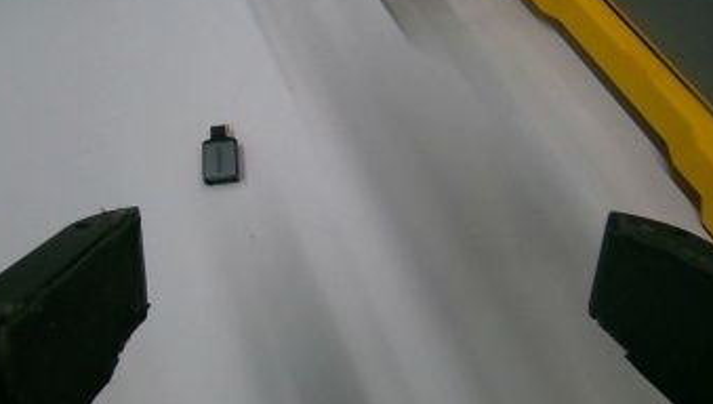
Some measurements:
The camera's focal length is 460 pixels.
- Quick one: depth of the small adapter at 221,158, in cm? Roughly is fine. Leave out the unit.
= 18
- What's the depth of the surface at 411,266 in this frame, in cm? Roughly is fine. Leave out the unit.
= 18
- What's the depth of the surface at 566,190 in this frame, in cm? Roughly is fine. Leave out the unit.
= 20
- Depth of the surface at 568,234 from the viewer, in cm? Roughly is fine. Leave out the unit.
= 19
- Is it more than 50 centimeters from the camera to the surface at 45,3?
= no
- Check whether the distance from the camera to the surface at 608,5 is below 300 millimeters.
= yes
